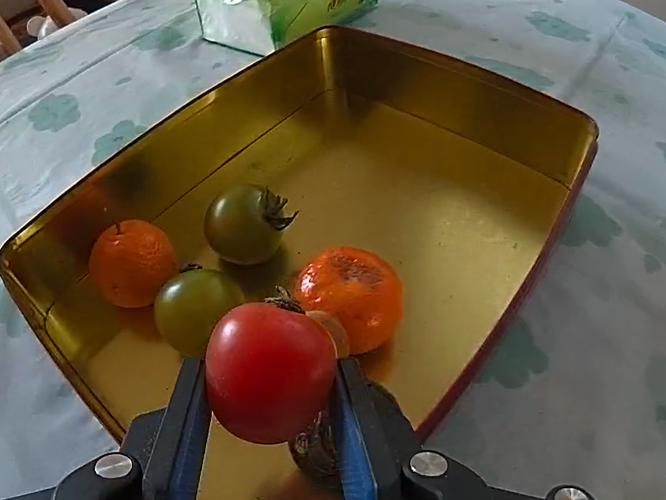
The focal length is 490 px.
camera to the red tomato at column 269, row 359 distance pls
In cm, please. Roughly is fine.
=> 10 cm.
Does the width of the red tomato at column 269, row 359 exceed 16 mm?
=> Yep.
